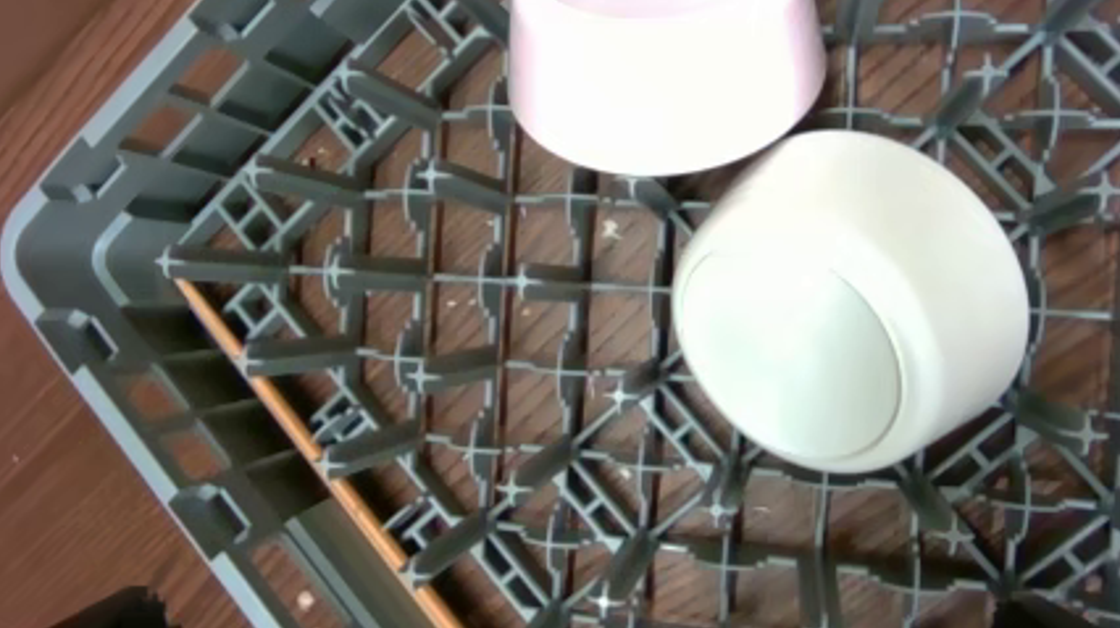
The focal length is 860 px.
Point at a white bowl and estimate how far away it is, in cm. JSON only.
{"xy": [850, 287], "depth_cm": 24.8}
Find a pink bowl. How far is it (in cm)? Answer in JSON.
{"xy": [669, 35], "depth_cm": 26.4}
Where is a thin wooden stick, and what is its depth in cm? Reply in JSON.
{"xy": [440, 616], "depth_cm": 38.6}
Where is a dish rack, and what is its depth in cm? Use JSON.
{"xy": [603, 608], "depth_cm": 38.5}
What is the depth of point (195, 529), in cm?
32.9
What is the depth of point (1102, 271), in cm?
34.2
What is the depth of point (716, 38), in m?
0.265
